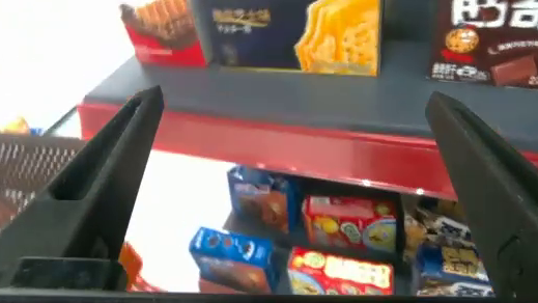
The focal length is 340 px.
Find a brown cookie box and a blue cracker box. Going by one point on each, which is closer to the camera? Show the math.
Brown cookie box: pixel (517, 2), depth ≈ 22.8 cm
Blue cracker box: pixel (231, 255), depth ≈ 56.8 cm
Depths: 22.8 < 56.8
Closer: brown cookie box
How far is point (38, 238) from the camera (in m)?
0.07
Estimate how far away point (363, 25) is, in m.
0.28
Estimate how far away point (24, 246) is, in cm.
6.7
